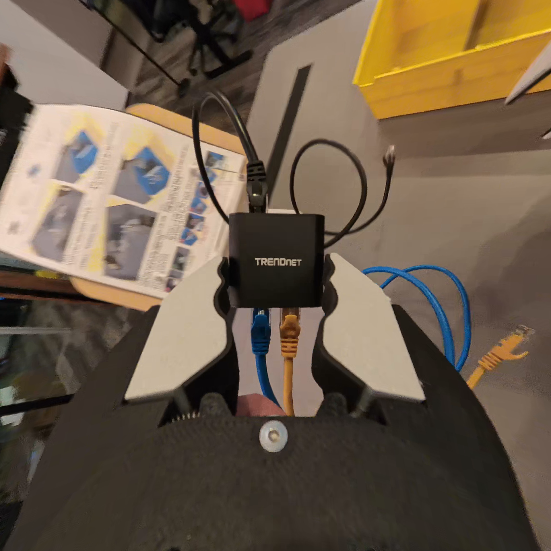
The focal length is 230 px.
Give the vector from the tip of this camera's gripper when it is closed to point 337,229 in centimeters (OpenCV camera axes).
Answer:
(12.6, -8.3, 32.7)

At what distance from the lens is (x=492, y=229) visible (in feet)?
1.080

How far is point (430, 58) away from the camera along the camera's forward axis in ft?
1.385

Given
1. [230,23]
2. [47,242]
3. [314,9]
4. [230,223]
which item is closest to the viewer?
[230,223]

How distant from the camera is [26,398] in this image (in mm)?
2716

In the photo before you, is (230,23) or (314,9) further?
(230,23)

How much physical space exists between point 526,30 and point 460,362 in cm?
50.2

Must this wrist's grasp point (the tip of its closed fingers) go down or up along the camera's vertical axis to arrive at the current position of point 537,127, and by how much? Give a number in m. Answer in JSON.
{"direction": "up", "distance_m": 0.196}

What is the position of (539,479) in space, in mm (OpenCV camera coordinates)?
(301, 233, 263)

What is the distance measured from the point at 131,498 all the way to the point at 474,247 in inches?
17.35

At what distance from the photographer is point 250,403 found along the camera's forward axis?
11.0cm

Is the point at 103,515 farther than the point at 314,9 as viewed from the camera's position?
No

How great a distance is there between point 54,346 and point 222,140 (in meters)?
4.879

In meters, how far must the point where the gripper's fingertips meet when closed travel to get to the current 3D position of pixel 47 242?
0.453

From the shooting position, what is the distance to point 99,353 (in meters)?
2.622

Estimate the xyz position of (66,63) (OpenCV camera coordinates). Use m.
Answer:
(-2.866, -2.910, 3.170)

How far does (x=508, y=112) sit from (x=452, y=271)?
0.817ft

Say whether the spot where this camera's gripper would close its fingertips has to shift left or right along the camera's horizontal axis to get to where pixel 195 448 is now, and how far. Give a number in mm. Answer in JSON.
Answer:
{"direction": "left", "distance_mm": 17}

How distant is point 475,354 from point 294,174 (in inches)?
18.68

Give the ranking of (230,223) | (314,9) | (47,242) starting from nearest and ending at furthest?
(230,223), (47,242), (314,9)

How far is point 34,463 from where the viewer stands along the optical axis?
2.971 m

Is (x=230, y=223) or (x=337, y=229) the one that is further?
(x=337, y=229)

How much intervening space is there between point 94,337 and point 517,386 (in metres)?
3.571

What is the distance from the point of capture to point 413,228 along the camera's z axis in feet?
1.276

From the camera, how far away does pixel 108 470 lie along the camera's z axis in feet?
0.147

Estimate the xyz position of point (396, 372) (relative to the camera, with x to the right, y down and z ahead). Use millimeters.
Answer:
(34, 27, 65)

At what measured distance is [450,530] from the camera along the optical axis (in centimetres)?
3.8
